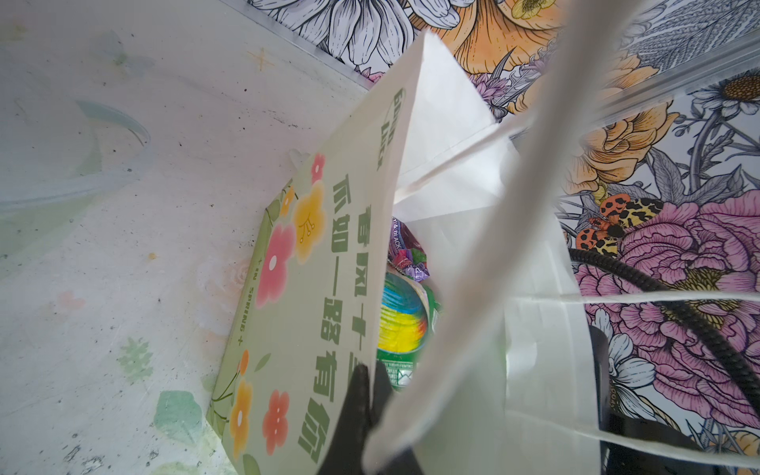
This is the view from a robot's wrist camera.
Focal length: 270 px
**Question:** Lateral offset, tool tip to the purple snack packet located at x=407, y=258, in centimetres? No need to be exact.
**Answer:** I'd say 3 centimetres to the right.

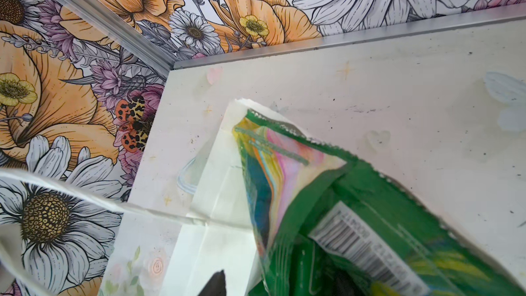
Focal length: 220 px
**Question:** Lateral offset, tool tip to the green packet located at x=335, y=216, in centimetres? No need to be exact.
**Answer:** I'd say 2 centimetres to the right.

